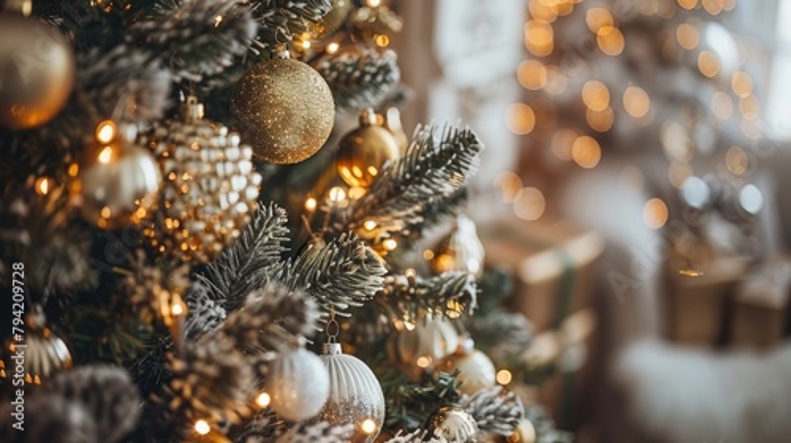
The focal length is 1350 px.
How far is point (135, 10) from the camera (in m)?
0.71
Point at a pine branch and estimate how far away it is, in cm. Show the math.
Pixel: (415, 181)
Edge pixels: (336, 228), (475, 135)
Size in pixels = √((475 - 336)² + (228 - 135)²) = 167 px
Physical size ≈ 10.0 cm
Depth = focal length × physical size / size in pixels = 1350 × 10.0 / 167 = 80.8 cm
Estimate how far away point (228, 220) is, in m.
0.71
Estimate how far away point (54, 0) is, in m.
0.72
